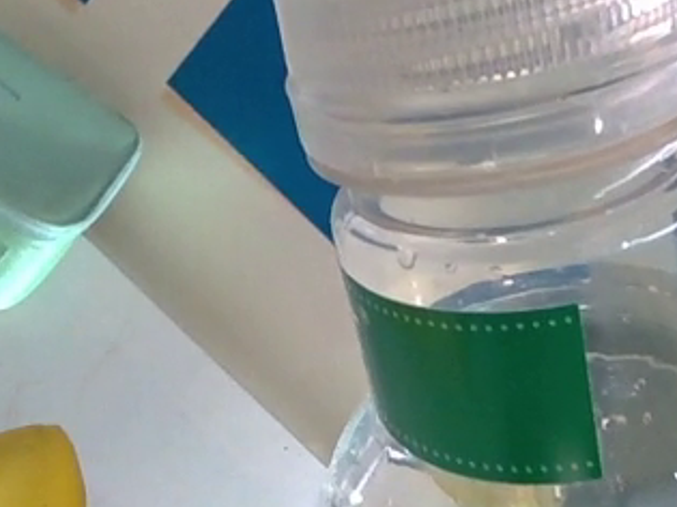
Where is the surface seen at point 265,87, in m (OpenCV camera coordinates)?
(-0.067, -0.154, 0.773)

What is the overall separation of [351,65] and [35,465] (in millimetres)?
52

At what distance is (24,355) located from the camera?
62.9 centimetres

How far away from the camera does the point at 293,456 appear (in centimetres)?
74.7

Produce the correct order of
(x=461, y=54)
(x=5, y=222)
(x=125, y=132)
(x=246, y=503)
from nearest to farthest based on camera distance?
(x=461, y=54) → (x=5, y=222) → (x=246, y=503) → (x=125, y=132)

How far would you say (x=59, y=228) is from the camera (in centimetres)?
60.2

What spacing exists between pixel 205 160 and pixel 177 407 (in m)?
0.237

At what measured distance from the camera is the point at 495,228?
0.238ft

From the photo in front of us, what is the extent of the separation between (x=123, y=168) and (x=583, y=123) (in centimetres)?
67.4

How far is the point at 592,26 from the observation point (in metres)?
0.067

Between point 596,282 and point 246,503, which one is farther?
point 246,503

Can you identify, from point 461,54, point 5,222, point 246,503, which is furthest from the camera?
point 246,503

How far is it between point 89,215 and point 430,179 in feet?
1.954

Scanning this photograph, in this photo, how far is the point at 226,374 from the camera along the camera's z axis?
0.765m

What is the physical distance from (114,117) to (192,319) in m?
0.210

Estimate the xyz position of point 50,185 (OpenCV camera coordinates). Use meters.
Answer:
(-0.209, -0.051, 0.629)

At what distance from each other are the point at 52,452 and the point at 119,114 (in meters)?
0.712

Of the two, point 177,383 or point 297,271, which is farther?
point 297,271

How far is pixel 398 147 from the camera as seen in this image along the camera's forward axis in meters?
0.071

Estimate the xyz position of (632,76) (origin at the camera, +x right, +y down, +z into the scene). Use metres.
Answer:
(0.025, -0.015, 0.070)

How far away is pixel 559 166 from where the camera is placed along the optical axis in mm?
71

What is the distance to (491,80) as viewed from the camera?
0.067 metres
